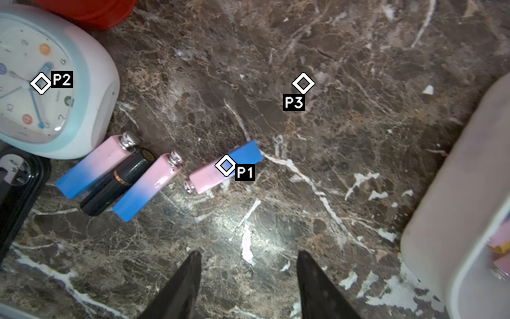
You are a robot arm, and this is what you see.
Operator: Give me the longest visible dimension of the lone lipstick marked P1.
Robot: around 69 millimetres
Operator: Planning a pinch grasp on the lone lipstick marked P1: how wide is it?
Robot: around 20 millimetres
